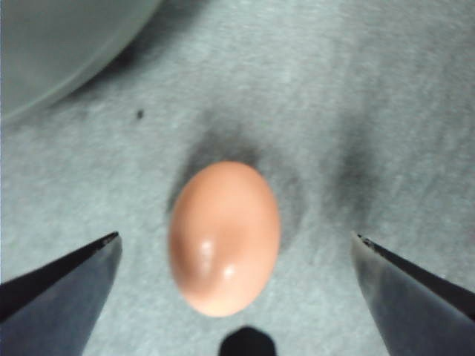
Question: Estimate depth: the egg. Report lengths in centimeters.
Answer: Approx. 11.6cm

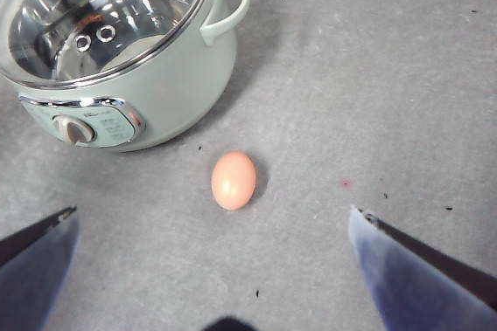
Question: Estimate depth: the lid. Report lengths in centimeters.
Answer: Approx. 47.4cm

